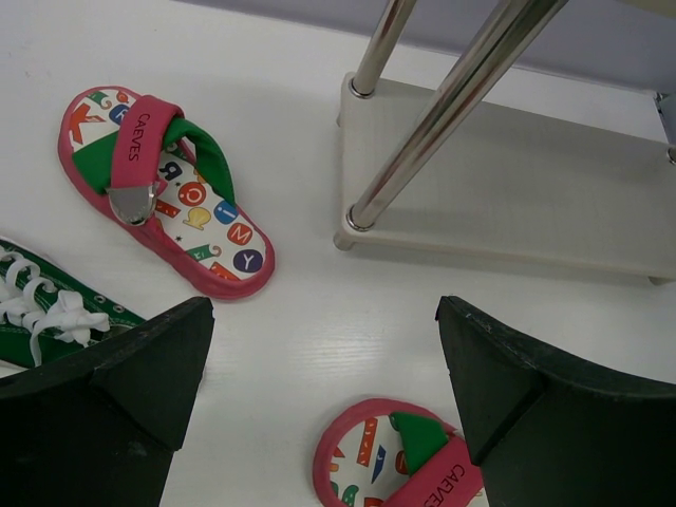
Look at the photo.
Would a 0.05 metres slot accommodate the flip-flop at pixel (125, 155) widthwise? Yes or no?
no
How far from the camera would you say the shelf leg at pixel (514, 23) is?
That's 18.7 centimetres.
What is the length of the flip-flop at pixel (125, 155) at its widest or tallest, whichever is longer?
That's around 24.8 centimetres.
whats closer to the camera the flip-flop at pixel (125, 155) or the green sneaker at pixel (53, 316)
That would be the green sneaker.
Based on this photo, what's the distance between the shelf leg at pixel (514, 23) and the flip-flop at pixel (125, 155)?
Roughly 31.3 centimetres.
